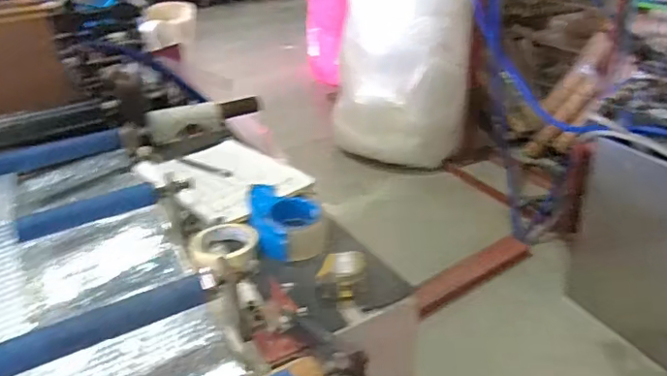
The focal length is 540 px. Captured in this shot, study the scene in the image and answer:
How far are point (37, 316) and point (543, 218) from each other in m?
1.868

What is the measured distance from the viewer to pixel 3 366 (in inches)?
21.32

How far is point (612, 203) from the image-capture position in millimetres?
1609

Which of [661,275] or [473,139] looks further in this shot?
[473,139]

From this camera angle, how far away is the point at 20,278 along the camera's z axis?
75.9 centimetres

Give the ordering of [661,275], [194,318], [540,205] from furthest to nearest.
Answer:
[540,205] > [661,275] > [194,318]

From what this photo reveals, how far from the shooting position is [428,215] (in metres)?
2.240

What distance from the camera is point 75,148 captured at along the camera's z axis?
3.622 ft

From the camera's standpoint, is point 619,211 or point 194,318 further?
point 619,211

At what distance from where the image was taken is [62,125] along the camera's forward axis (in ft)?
3.634

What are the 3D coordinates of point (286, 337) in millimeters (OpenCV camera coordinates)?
(-57, 180, 648)

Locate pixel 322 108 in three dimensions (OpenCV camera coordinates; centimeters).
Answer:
(-5.8, -41.5, 279.5)

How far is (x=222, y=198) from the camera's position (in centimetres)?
96.3

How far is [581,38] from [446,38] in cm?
69.5

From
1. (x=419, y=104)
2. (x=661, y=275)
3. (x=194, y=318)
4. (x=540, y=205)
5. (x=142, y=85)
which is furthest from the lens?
(x=419, y=104)

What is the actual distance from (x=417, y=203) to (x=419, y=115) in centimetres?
47.9

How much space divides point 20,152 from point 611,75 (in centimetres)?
222.9

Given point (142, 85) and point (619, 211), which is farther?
point (619, 211)

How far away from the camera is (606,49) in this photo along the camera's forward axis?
89.85 inches

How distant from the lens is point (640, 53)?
2.109m

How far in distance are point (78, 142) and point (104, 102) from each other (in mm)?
105

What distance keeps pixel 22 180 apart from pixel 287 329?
25.66 inches

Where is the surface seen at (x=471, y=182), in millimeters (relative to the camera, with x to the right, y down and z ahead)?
(573, -22, 2234)
